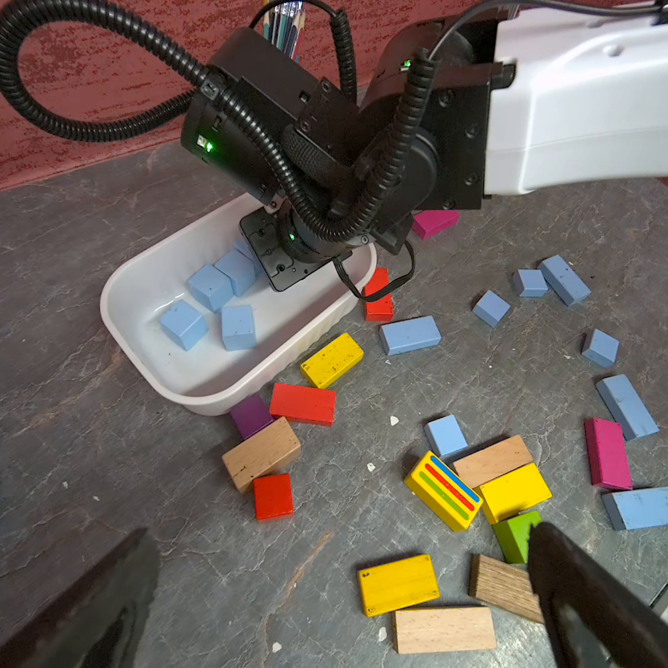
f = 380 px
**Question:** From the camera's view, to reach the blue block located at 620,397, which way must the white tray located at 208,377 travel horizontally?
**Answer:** right

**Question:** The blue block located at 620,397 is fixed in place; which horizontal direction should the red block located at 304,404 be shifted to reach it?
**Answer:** right

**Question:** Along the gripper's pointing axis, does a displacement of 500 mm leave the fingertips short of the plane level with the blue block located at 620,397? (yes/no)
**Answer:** no

